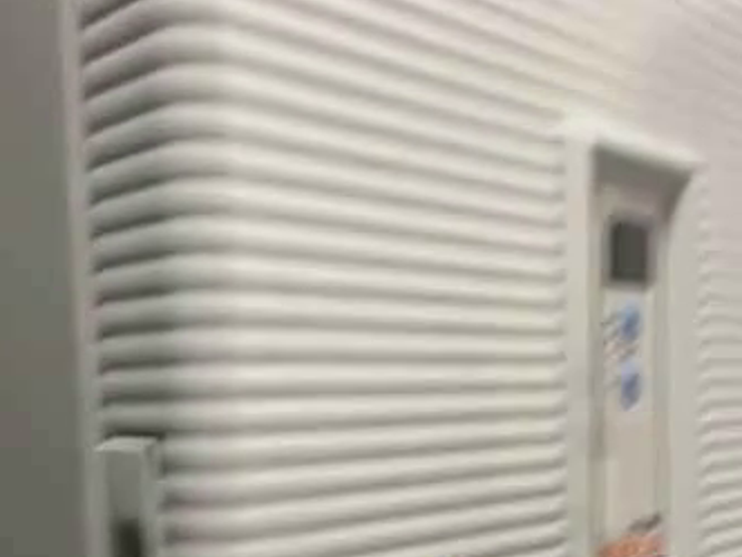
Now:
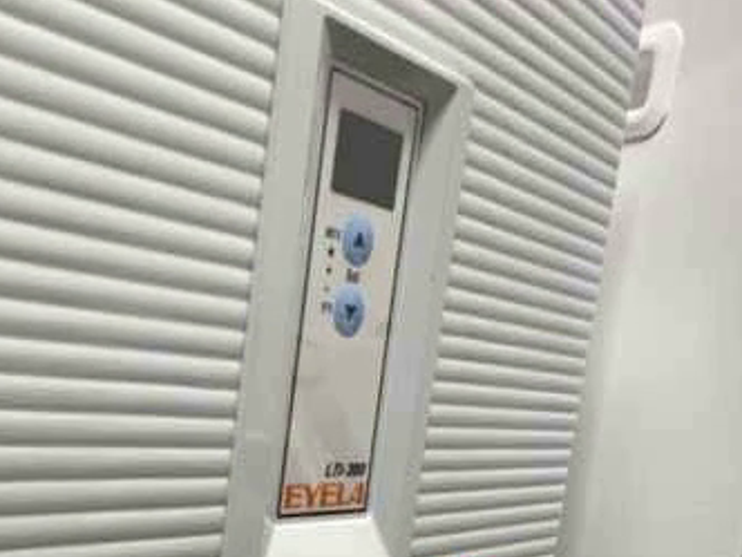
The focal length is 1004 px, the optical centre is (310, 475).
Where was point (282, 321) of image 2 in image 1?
[585, 406]
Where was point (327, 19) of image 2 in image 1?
[595, 146]
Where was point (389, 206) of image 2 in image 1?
[646, 286]
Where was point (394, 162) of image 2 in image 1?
[644, 247]
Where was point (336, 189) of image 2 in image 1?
[610, 283]
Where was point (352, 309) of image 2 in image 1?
[631, 384]
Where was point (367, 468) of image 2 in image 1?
[660, 521]
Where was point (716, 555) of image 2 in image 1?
out of view
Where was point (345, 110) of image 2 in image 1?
[610, 216]
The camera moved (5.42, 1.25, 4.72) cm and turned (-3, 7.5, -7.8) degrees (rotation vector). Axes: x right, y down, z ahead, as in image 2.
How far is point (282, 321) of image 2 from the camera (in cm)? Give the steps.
In image 1: (585, 406)
Lens distortion: small
Without the rotation = (585, 406) rotated by (3, -7.5, 7.8) degrees = (459, 384)
Disparity in x = 459 - 282 = 177 px
Pixels from centre = 459 - 310 = 149 px
Depth = (focal length * move right - pixels from centre * move ahead) / disparity = (1004 * 5.42 - 149 * 4.72) / 177 = (5441.68 - 703.28) / 177 = 4738.4 / 177 = 26.8 cm
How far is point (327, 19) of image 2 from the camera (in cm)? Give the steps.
In image 1: (595, 146)
Lens distortion: small
Without the rotation = (595, 146) rotated by (3, -7.5, 7.8) degrees = (506, 131)
Disparity in x = 506 - 327 = 179 px
Pixels from centre = 506 - 310 = 196 px
Depth = (focal length * move right - pixels from centre * move ahead) / disparity = (1004 * 5.42 - 196 * 4.72) / 179 = (5441.68 - 925.12) / 179 = 4516.56 / 179 = 25.2 cm
